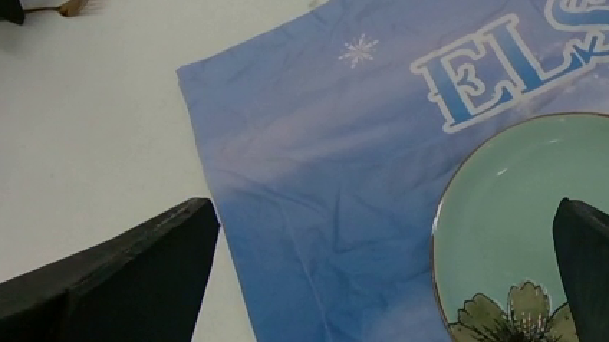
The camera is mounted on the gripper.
How far are you from the flowered plate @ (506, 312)? Measure from the fingertips. -> 24.1 centimetres
